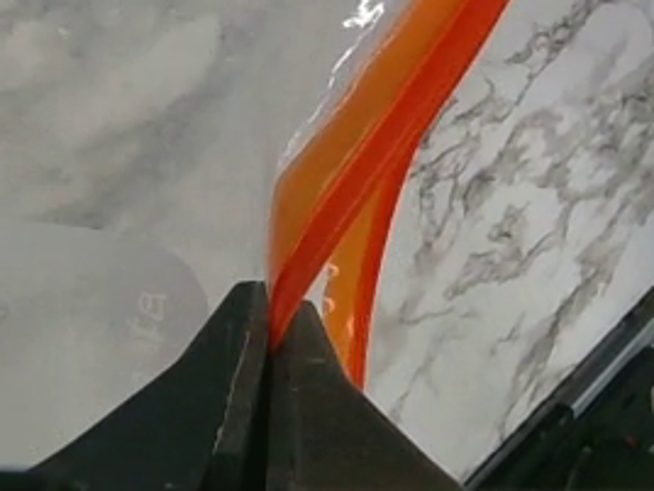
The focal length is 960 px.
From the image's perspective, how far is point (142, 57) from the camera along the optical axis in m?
0.338

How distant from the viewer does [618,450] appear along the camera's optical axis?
59.8cm

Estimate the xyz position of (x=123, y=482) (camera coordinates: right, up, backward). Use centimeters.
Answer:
(-1.6, -1.9, -7.7)

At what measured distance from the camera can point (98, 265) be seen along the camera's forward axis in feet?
1.135

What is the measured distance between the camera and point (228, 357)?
0.112 m

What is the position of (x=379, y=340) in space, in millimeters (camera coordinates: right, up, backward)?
(25, -45, -460)

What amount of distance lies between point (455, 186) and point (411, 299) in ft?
0.195

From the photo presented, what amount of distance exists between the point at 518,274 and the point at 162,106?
0.827 ft

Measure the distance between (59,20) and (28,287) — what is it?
91 millimetres

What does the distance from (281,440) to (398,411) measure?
1.312ft

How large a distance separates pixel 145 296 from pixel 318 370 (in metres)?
0.263

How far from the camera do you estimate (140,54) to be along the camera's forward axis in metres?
0.337

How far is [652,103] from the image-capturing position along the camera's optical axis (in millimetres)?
586

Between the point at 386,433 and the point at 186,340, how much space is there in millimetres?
296

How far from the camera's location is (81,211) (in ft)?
1.103

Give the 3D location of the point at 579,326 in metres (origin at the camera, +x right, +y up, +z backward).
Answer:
(0.152, -0.048, -0.583)

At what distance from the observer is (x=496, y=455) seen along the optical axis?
0.551 metres

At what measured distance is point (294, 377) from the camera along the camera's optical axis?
0.347ft
